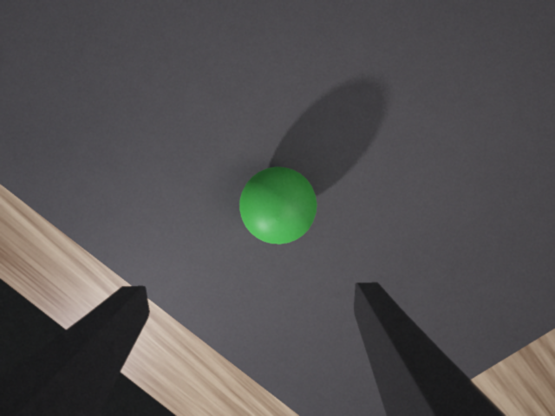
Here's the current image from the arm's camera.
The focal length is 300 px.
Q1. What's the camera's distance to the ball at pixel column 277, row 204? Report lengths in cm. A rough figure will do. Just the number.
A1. 17

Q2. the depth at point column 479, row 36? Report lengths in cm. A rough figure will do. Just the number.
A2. 18

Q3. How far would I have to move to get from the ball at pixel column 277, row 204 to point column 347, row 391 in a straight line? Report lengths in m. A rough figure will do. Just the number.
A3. 0.21

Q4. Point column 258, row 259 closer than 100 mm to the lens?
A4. No

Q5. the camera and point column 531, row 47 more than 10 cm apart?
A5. Yes

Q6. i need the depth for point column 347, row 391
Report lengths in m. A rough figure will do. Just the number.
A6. 0.28

